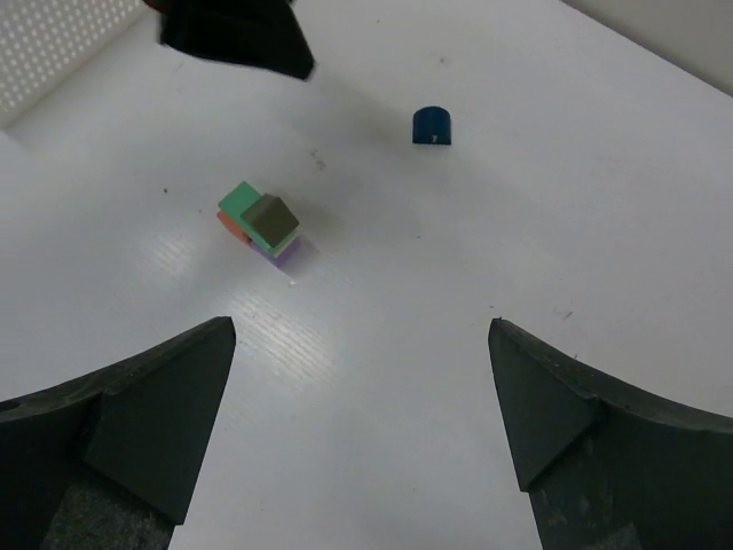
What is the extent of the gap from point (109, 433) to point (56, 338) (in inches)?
13.86

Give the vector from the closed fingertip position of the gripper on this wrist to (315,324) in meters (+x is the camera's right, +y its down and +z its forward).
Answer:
(-0.045, 0.025, 0.222)

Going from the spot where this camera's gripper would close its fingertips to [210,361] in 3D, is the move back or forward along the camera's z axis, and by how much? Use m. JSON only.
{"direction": "back", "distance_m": 0.018}

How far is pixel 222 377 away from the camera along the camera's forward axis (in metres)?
0.142

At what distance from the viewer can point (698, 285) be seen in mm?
389

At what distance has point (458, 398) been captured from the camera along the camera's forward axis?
0.356 meters

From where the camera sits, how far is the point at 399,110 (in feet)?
1.428

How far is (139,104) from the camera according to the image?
0.431 meters

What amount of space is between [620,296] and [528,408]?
1.062ft

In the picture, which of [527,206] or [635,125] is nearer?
[527,206]

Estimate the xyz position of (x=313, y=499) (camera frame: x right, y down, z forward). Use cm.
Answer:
(-4.7, 16.9, 33.2)

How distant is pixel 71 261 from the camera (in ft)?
1.255

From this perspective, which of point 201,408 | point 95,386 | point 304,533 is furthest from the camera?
point 304,533

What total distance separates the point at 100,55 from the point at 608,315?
1.784 ft

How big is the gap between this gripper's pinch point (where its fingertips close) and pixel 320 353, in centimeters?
22.3

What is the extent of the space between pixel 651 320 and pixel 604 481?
14.24 inches

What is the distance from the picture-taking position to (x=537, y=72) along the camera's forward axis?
45.3 cm

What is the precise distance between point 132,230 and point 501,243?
1.065ft

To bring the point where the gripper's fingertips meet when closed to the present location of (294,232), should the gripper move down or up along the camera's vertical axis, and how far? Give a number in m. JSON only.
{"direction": "up", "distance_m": 0.050}

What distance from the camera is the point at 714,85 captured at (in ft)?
1.523

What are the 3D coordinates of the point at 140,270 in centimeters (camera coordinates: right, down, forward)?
(-20.2, -0.1, 38.1)

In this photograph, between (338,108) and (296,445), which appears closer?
(296,445)

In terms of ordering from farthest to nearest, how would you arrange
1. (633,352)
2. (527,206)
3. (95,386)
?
(527,206) → (633,352) → (95,386)

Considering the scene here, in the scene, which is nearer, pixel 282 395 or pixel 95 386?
pixel 95 386

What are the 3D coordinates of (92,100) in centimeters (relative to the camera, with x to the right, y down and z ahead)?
(-27.7, -16.6, 43.2)

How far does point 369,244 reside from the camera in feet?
1.290

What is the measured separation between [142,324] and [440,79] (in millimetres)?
357
